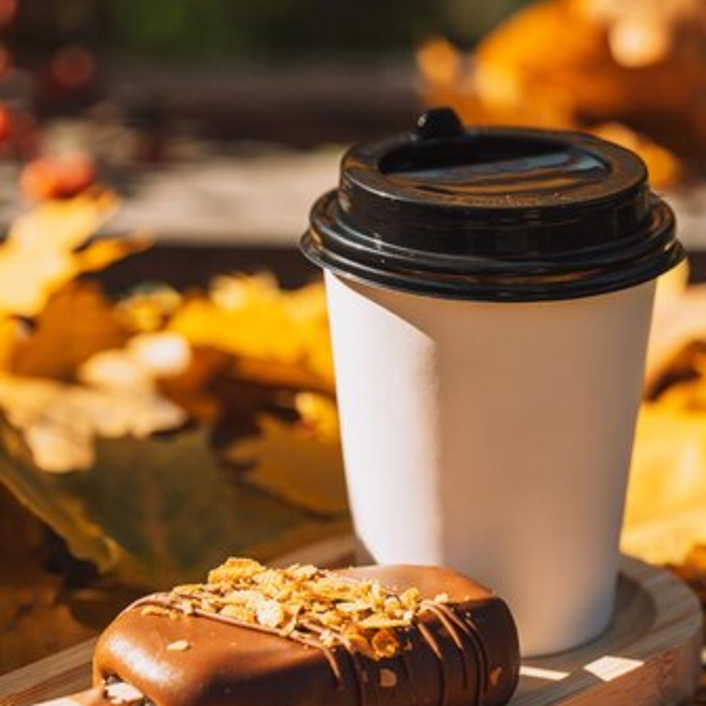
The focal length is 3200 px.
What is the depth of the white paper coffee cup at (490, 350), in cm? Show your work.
Opposite edges: (527, 130), (527, 658)
Real span ≈ 12.0 cm
Span in pixels = 658 − 130 = 528 px
Depth = focal length × real span / span in pixels = 3200 × 12.0 / 528 = 72.7 cm
